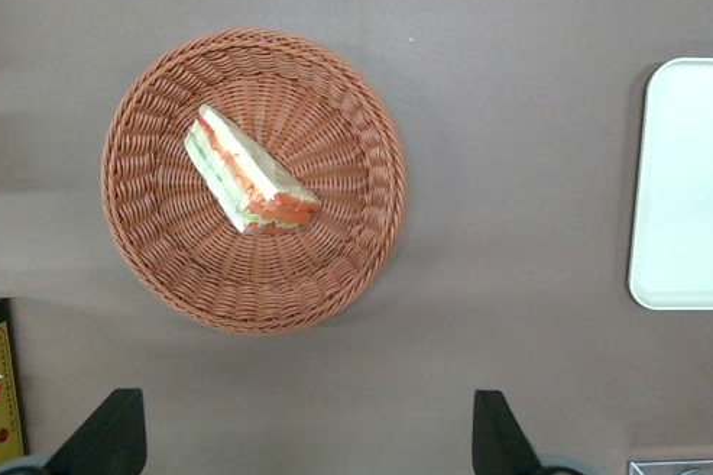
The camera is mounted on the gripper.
### Suppose the sandwich was the goal and the gripper had been traveling to the right as the camera sees it. Has it stopped short or overshot?
A. overshot
B. stopped short
A

### Is the horizontal gap from the sandwich to the right edge bigger than half the image width?
A. no
B. yes
B

